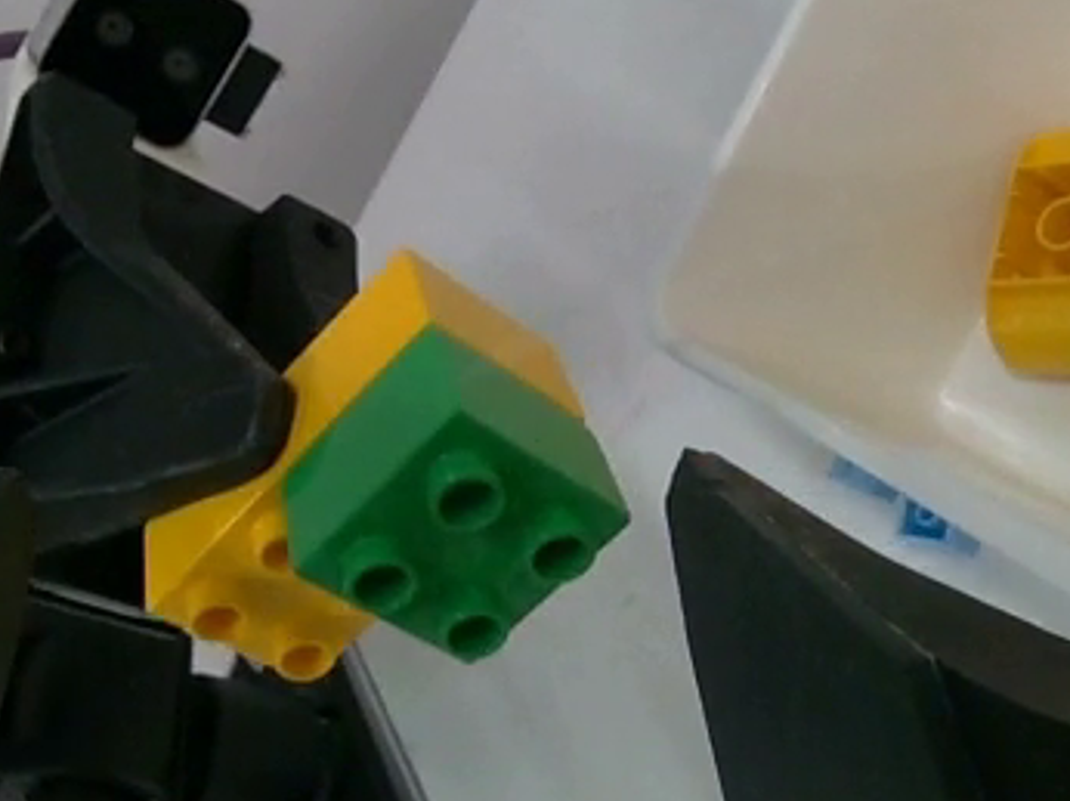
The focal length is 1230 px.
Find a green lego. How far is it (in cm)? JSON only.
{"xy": [453, 502], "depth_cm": 14.8}
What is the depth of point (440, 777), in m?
0.45
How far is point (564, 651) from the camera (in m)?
0.41
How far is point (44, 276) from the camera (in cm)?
23.7
